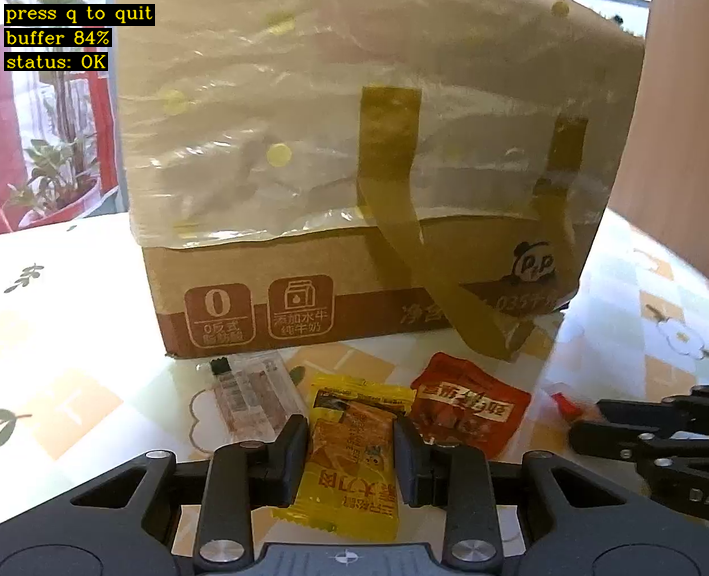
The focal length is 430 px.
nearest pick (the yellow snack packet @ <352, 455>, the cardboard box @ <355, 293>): the yellow snack packet
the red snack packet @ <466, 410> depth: 20.7 cm
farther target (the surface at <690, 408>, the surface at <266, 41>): the surface at <690, 408>
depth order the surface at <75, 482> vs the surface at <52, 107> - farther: the surface at <52, 107>
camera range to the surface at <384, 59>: 16.6 cm
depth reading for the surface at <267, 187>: 18.6 cm
